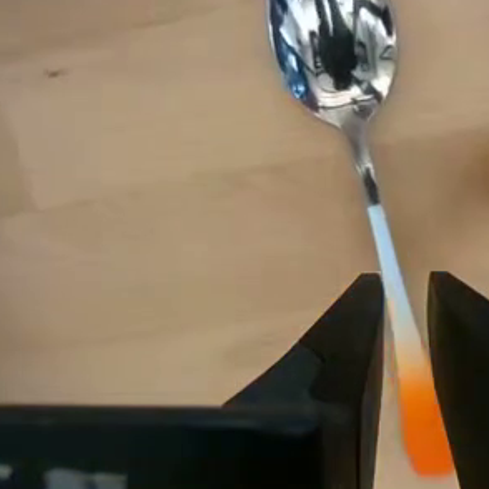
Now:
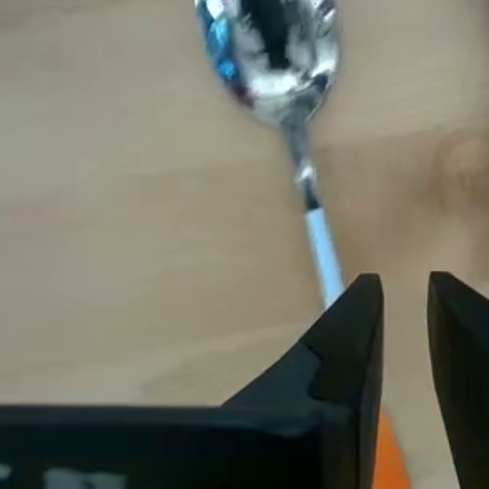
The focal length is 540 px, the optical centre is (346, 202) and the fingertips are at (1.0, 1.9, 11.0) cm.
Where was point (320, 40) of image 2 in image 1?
[381, 61]
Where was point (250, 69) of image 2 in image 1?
[317, 84]
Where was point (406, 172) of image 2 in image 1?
[460, 167]
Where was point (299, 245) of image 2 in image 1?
[361, 235]
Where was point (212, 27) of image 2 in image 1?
[284, 48]
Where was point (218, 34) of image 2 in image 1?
[290, 56]
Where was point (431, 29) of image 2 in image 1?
[486, 29]
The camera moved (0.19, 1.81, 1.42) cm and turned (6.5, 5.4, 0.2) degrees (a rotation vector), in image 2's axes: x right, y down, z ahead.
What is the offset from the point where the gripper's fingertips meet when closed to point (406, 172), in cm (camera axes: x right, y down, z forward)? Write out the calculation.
Same point in image 1: (460, 167)
Lens distortion: small
With the camera's turn undone = (460, 167) rotated by (-6.5, -5.4, -0.2) degrees = (408, 228)
Disparity in y = 228 − 172 = 56 px
Pixels from centre = 228 − 202 = 26 px
Depth = (focal length × move down − pixels from centre × move ahead) / disparity = (540 × 1.81 − 26 × 1.42) / 56 = (977.4 − 36.92) / 56 = 940.48 / 56 = 16.8 cm
Right of the camera = (x − centre x) × depth / focal length = (406 − 346) × 16.8 / 540 = 1.9 cm
Down from the camera = (y − centre y) × depth / focal length = (172 − 202) × 16.8 / 540 = -0.9 cm
Offset = (right, down, depth) − fingertips = (1.9, -0.9, 16.8) − (1.0, 1.9, 11.0) = (0.9, -2.8, 5.8) cm
Is that point where the fingertips would close? no
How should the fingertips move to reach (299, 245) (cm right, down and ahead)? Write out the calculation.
Same point in image 1: (361, 235)
Lens distortion: small
With the camera's turn undone = (361, 235) rotated by (-6.5, -5.4, -0.2) degrees = (310, 297)
Disparity in y = 297 − 245 = 52 px
Pixels from centre = 297 − 202 = 95 px
Depth = (focal length × move down − pixels from centre × move ahead) / disparity = (540 × 1.81 − 95 × 1.42) / 52 = (977.4 − 134.9) / 52 = 842.5 / 52 = 16.2 cm
Right of the camera = (x − centre x) × depth / focal length = (299 − 346) × 16.2 / 540 = -1.4 cm
Down from the camera = (y − centre y) × depth / focal length = (245 − 202) × 16.2 / 540 = 1.3 cm
Offset = (right, down, depth) − fingertips = (-1.4, 1.3, 16.2) − (1.0, 1.9, 11.0) = (-2.4, -0.6, 5.2) cm
Is that point where the fingertips would close? no
